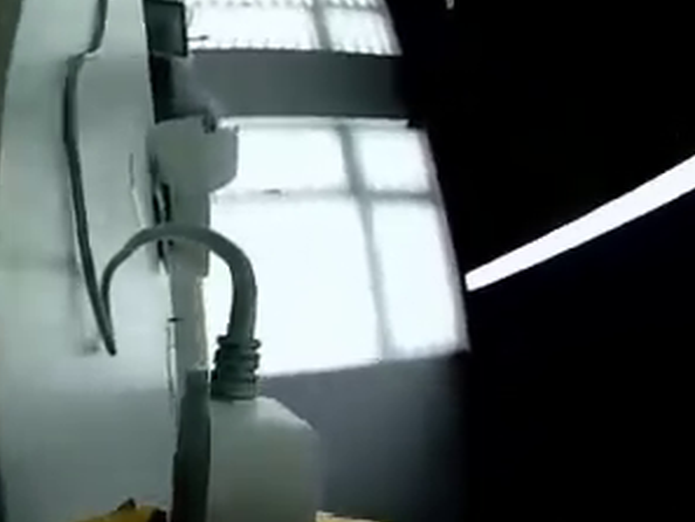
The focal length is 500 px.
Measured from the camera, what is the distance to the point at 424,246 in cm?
314.7

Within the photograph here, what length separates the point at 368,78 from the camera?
3424 millimetres

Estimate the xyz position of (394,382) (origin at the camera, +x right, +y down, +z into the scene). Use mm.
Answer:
(289, 697, 2805)

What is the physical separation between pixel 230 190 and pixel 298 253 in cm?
55.5

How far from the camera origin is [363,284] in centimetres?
293.2

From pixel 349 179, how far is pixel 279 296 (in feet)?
3.000

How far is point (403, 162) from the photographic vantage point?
3320 millimetres

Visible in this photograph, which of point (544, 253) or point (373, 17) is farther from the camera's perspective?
point (373, 17)

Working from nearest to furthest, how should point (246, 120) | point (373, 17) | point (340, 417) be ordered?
point (340, 417)
point (246, 120)
point (373, 17)

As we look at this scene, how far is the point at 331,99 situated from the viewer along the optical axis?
128.04 inches

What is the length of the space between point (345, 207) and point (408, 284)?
2.012ft

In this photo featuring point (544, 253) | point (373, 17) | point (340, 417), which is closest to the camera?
point (544, 253)

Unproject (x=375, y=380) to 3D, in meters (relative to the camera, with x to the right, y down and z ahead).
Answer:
(0.176, 0.676, 2.771)

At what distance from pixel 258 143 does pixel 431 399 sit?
1.891 m

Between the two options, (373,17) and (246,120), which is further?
(373,17)

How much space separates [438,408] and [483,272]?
83.8 centimetres

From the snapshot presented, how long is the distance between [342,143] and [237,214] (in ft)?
2.912

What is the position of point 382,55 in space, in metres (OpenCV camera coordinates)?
(0.331, -1.562, 3.547)

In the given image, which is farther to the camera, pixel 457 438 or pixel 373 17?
pixel 373 17

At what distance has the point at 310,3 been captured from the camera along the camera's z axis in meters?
3.569

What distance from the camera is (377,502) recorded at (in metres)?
2.572

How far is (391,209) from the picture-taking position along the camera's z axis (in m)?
3.163

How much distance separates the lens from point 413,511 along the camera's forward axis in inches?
103.41
